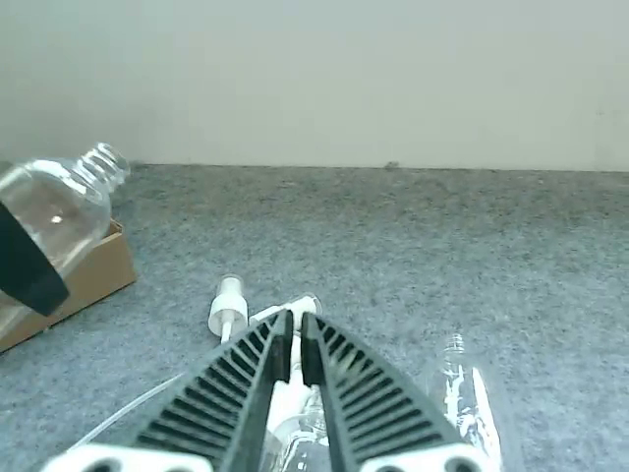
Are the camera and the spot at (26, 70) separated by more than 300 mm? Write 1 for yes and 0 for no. 1
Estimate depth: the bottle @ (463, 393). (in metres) 0.232 m
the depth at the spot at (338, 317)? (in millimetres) 280 mm
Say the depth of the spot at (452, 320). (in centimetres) 27.5 cm
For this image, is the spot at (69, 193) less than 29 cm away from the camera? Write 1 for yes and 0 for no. 1
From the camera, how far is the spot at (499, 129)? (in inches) 16.3 in
